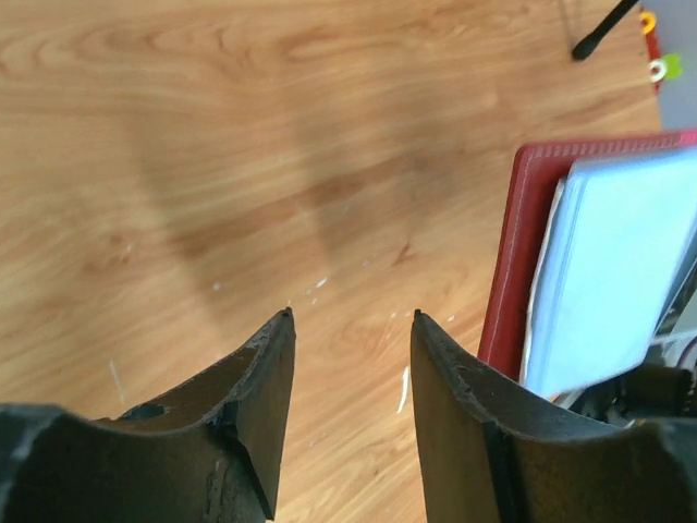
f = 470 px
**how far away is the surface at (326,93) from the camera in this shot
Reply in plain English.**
Estimated at 31.9 centimetres.

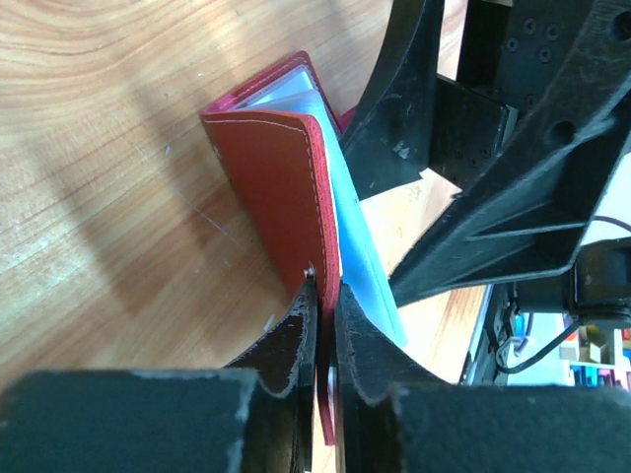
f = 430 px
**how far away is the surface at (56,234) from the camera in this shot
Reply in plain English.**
Estimated at 12.2 centimetres.

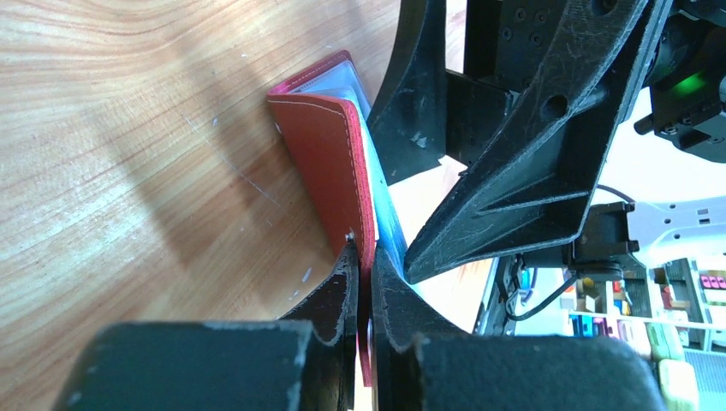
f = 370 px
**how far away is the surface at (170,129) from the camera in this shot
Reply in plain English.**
Estimated at 13.2 centimetres.

